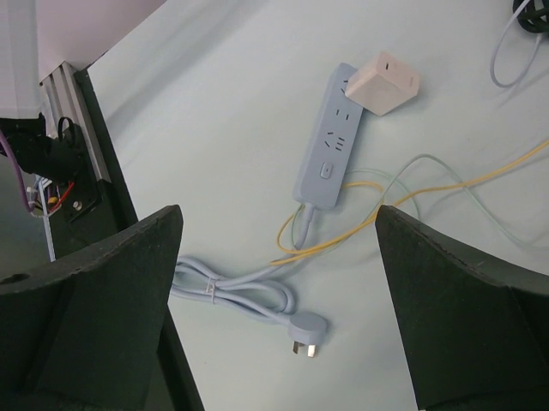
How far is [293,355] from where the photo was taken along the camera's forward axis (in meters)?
0.337

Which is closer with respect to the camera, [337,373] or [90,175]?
[337,373]

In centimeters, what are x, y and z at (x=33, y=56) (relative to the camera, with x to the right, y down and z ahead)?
(-33.3, -15.8, 40.7)

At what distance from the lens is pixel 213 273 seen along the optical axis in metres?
0.401

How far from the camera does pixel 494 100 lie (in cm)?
37.8

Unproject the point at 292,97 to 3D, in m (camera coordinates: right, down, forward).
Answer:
(0.001, -0.125, 0.485)

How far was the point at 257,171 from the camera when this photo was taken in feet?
1.505

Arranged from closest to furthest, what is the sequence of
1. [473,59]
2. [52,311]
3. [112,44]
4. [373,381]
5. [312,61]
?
[52,311] < [373,381] < [473,59] < [312,61] < [112,44]

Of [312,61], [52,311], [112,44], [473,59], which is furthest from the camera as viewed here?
[112,44]

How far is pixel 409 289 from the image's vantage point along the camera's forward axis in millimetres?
114

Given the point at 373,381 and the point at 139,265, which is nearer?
the point at 139,265

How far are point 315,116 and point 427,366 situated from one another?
0.381 metres

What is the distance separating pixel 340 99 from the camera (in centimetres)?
39.8

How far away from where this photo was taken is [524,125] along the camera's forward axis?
0.355 m

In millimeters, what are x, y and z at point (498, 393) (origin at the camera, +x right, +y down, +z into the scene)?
(45, 47, 69)

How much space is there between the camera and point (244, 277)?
1.250 feet

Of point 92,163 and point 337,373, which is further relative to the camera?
point 92,163

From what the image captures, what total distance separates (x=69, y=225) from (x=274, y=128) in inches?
14.31

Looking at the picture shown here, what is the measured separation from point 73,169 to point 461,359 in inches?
23.94

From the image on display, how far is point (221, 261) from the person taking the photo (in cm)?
41.6

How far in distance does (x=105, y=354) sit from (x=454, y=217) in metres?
0.339

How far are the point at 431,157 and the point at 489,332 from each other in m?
0.333

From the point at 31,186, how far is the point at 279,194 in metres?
0.493
